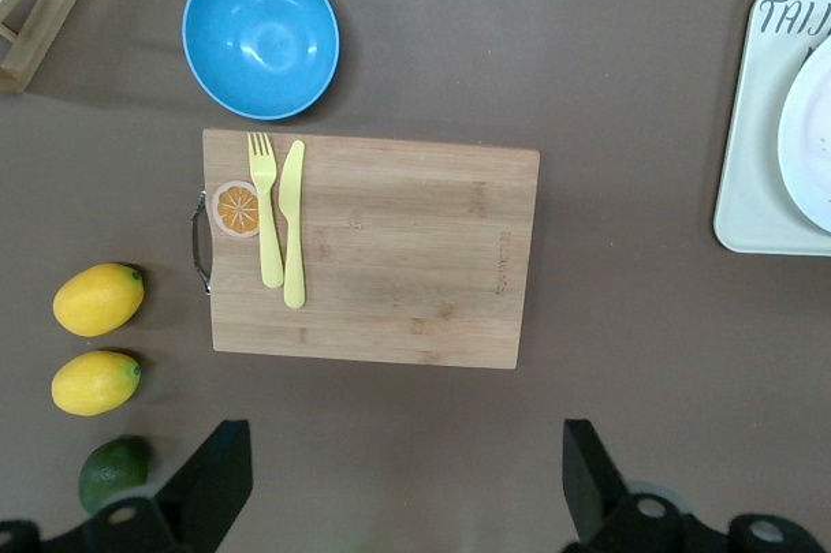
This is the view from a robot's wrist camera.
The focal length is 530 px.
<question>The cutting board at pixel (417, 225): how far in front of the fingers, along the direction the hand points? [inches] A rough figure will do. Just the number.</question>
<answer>15</answer>
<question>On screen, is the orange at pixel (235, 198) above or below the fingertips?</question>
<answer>Above</answer>
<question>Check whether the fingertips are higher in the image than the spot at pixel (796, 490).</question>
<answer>Yep</answer>
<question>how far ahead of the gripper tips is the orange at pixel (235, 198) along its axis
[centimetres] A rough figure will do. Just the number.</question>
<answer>36</answer>
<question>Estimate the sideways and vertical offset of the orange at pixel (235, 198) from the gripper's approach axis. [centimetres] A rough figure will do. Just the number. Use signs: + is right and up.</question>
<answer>[-19, 6]</answer>
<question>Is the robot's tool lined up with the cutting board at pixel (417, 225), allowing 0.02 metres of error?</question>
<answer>Nope</answer>
